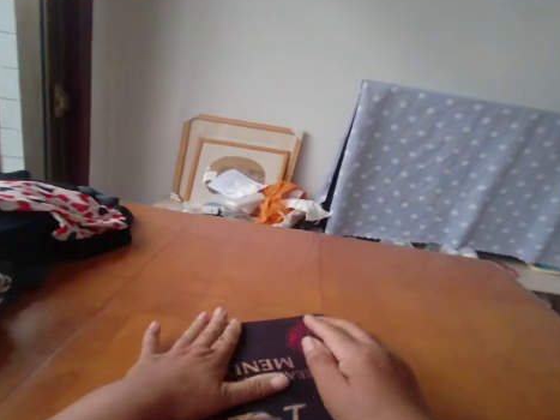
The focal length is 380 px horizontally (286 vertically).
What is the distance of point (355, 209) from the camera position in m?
1.437

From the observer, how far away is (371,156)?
4.489 ft

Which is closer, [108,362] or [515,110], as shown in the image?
[108,362]

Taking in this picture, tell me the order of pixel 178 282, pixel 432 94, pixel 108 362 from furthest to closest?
pixel 432 94
pixel 178 282
pixel 108 362

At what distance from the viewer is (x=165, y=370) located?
34.1 cm

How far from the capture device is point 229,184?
1587 mm

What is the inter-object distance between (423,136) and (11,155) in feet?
5.005

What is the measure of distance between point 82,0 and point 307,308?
139.0 centimetres

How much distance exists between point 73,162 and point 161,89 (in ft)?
1.668

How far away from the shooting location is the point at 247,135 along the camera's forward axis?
5.227ft

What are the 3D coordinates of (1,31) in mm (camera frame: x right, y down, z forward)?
(-863, -736, 1228)

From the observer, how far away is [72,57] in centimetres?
125.3

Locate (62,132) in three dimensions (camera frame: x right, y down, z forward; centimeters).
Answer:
(-75.4, -35.7, 135.7)

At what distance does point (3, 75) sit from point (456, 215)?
174.4 cm

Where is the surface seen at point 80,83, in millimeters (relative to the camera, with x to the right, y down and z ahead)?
(-660, -557, 1300)

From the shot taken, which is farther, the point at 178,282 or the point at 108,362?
the point at 178,282

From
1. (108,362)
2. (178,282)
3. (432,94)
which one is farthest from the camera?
(432,94)

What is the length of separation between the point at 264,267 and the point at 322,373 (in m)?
0.374

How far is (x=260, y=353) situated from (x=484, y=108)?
4.340ft

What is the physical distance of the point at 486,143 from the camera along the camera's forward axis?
4.445ft

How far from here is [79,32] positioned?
123.0cm

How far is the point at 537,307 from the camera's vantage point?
688 millimetres
